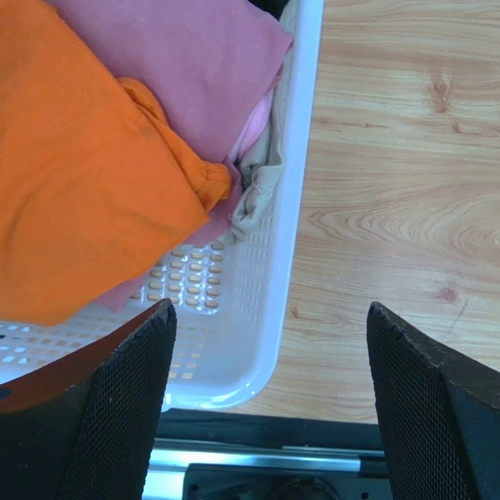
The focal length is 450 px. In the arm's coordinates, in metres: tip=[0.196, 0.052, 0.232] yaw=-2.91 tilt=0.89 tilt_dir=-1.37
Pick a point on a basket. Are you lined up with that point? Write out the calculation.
Basket: at (238, 344)
Spot straight below the gripper: (264, 289)
Offset right in the image ~ -0.017 m
Offset up in the image ~ -0.040 m
Image right, in the arm's axes = (cos(yaw), sin(yaw)) = (cos(-2.91), sin(-2.91)) = (-0.973, -0.230)
Image up, in the arm's axes = (-sin(yaw), cos(yaw)) = (0.230, -0.973)
Move = offset right * image right + offset up * image up = -0.017 * (-0.973, -0.230) + (-0.040) * (0.230, -0.973) = (0.007, 0.043) m
Goal = tip + move = (0.196, 0.052) + (0.007, 0.043) = (0.203, 0.095) m
Length of the move = sqrt(0.007**2 + 0.043**2) = 0.044 m
Lined up (within 0.02 m)? 0.044 >= 0.02, so no
